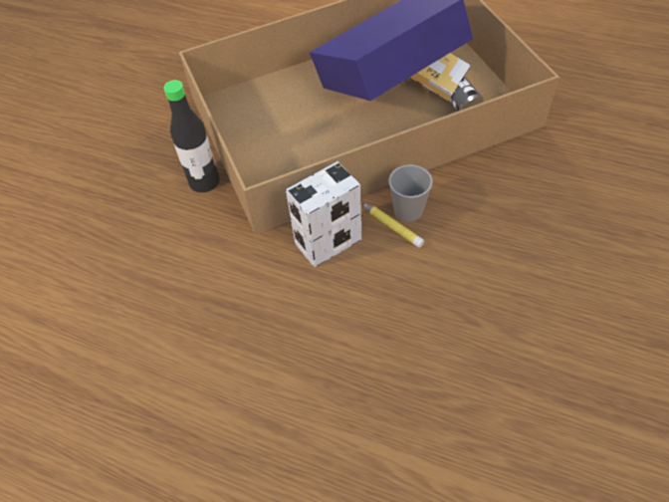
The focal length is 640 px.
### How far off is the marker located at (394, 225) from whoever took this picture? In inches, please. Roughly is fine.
44

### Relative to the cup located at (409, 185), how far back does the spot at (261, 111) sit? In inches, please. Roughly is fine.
7

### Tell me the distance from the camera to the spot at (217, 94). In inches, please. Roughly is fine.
53

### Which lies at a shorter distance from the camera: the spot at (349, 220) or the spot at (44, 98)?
spot at (349, 220)

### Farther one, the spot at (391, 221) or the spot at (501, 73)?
spot at (501, 73)

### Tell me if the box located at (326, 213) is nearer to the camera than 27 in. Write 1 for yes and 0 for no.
0

